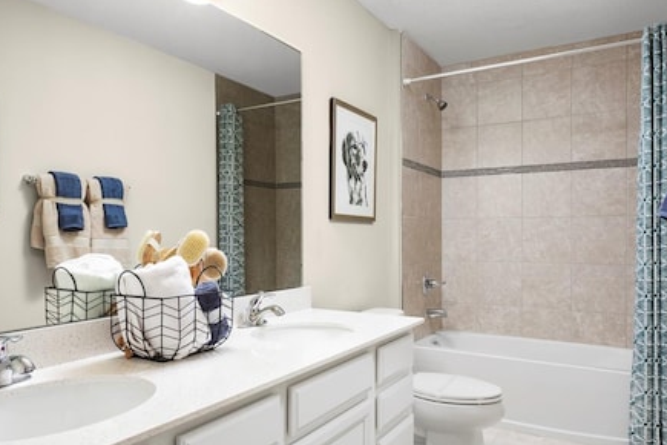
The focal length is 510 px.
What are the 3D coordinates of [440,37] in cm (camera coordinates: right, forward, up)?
(70, 346, 120)

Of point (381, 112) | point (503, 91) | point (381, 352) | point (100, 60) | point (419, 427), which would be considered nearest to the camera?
point (100, 60)

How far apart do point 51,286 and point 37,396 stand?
0.31 m

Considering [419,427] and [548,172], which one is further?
[548,172]

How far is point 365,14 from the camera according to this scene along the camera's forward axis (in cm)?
303

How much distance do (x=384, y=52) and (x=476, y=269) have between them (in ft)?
5.54

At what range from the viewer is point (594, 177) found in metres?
3.49

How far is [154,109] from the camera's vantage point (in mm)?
1681

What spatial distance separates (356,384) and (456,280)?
2.43 metres

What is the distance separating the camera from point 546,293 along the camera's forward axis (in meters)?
3.59

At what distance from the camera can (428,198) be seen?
374cm

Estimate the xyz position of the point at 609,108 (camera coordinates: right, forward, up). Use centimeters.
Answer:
(181, 347, 74)

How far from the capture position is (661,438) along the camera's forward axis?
2563 mm

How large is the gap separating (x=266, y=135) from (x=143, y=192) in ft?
2.34

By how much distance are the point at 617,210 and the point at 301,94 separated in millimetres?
2310

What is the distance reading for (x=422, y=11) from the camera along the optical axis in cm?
307

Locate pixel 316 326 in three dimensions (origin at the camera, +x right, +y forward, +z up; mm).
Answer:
(-69, 2033, -418)

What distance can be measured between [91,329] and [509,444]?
241 cm

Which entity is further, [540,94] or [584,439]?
[540,94]

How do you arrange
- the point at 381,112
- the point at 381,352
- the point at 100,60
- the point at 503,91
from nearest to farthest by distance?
1. the point at 100,60
2. the point at 381,352
3. the point at 381,112
4. the point at 503,91

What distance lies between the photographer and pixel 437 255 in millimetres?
3904

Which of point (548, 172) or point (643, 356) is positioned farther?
point (548, 172)

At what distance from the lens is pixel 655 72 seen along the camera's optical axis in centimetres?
277
